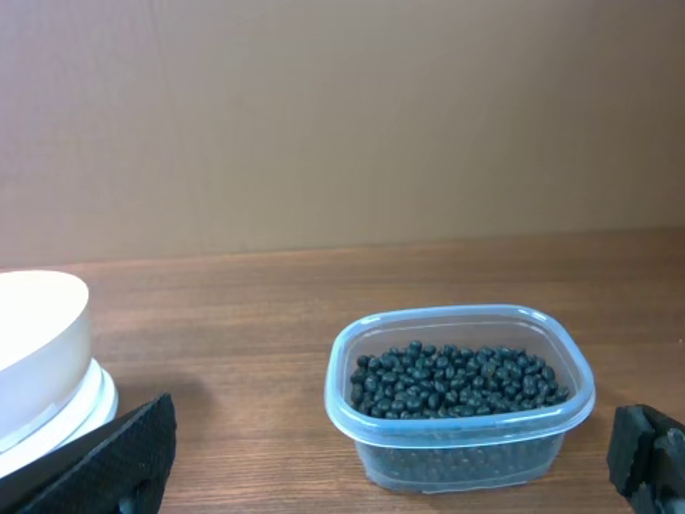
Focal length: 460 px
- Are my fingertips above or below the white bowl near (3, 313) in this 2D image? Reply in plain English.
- In the 2D image, the fingertips are below the white bowl near (3, 313).
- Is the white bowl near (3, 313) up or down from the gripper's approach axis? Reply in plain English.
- Shift down.
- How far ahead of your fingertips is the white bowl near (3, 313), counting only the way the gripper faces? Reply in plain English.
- Around 0.24 metres forward.
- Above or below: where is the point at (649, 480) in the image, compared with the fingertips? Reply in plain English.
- The point at (649, 480) appears below the fingertips in the image.
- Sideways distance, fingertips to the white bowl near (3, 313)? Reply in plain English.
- Around 0.32 metres to the left.
